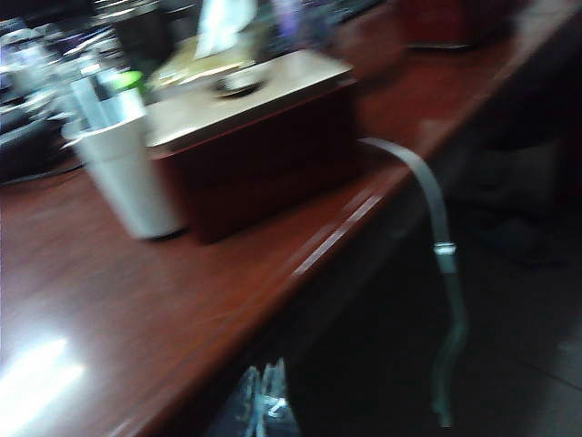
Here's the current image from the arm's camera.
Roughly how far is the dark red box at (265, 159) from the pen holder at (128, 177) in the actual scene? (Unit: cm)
10.2 cm
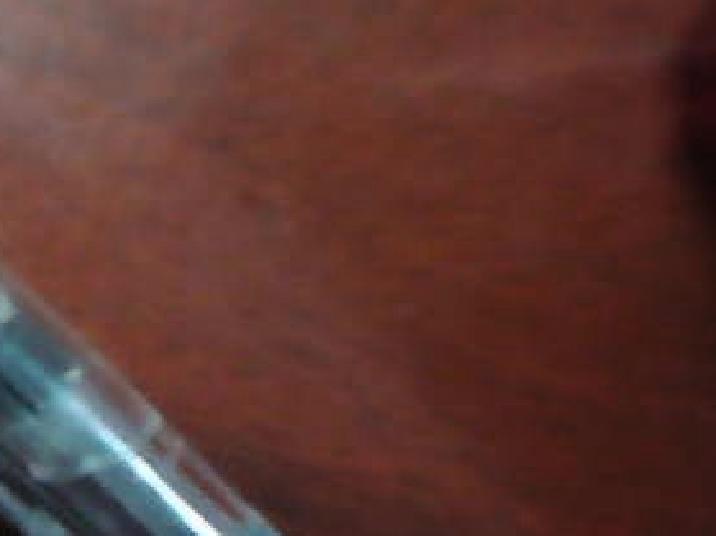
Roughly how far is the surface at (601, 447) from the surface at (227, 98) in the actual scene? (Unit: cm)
5.9 cm
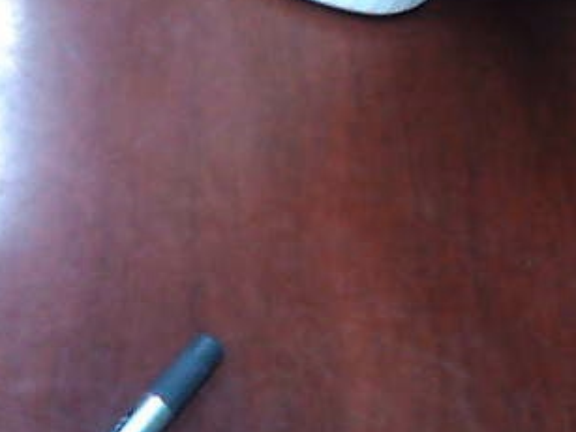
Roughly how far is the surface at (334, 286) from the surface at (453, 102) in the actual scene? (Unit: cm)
8.6 cm
